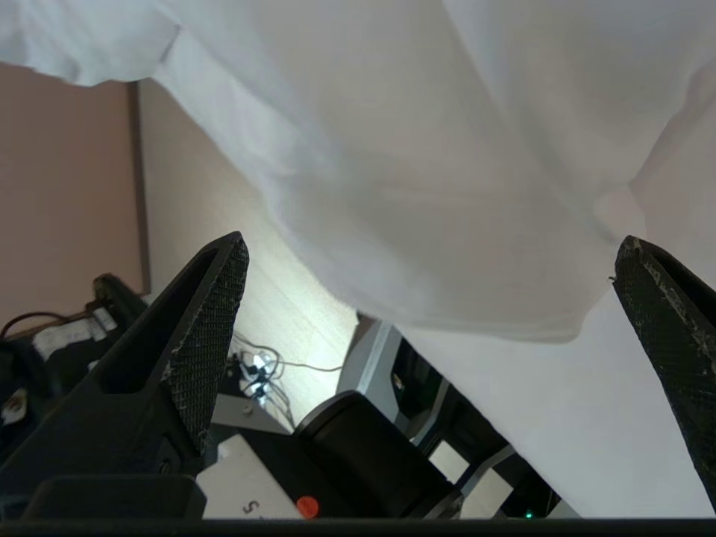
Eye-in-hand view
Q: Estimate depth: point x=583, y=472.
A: roughly 0.217 m
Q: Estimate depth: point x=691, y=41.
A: roughly 0.135 m
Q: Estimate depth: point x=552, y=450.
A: roughly 0.228 m
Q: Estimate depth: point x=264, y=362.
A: roughly 1.870 m
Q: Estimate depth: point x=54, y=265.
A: roughly 2.123 m
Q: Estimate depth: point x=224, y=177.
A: roughly 1.651 m
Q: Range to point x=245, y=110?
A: roughly 0.305 m
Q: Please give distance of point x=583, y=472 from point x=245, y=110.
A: roughly 0.274 m
